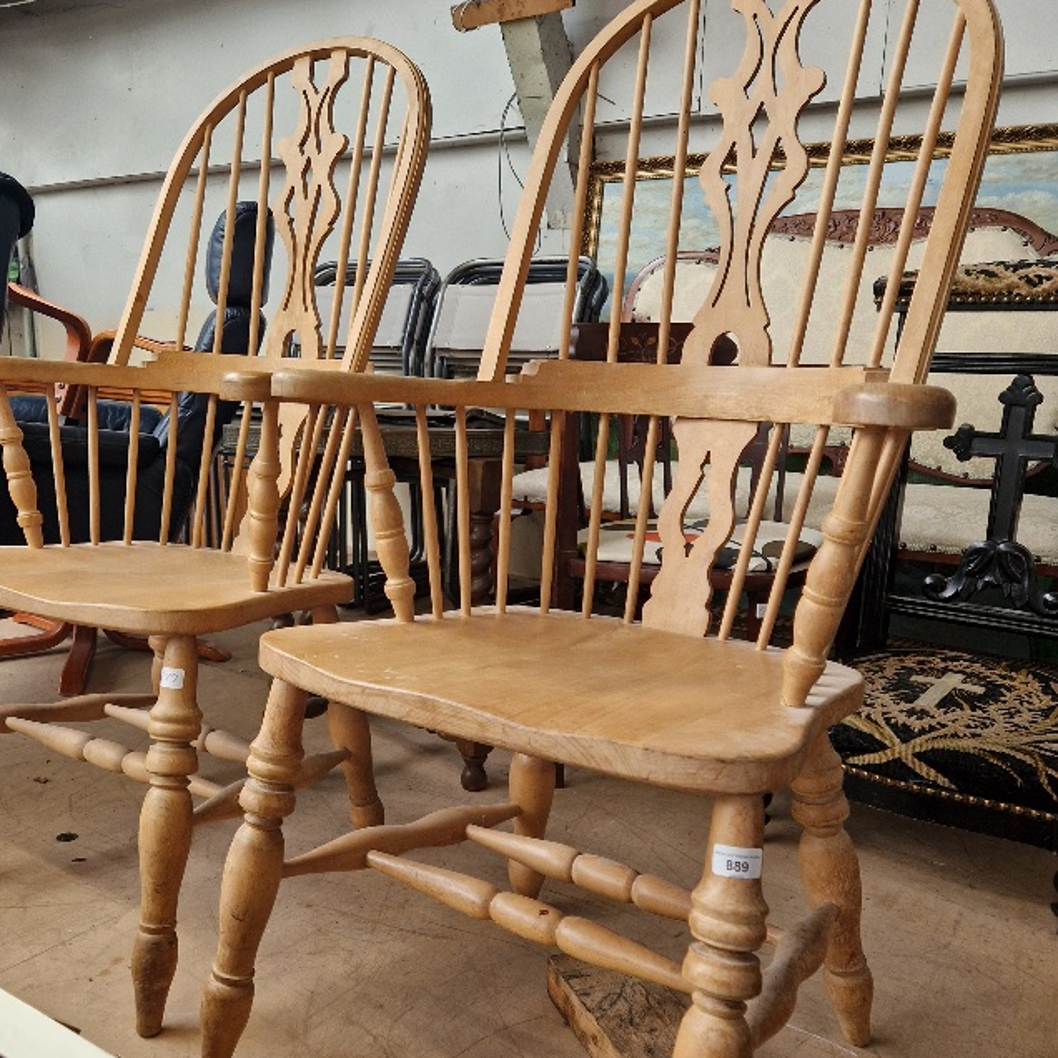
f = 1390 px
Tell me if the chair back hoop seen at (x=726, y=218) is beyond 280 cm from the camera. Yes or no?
no
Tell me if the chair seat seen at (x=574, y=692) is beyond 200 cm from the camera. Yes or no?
no
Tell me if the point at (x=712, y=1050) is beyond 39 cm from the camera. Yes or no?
yes
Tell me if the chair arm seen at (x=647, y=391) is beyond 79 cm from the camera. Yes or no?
yes
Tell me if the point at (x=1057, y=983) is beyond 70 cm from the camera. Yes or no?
yes
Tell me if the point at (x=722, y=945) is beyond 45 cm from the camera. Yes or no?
yes
